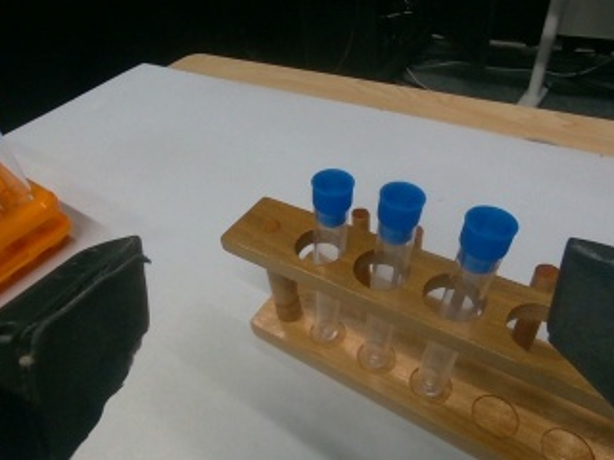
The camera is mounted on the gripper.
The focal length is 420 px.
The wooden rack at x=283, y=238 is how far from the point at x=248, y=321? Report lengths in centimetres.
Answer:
about 9.5 centimetres
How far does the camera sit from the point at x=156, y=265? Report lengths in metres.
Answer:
about 0.310 metres
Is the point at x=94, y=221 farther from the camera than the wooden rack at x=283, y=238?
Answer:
yes
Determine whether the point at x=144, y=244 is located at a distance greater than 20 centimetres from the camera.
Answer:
yes
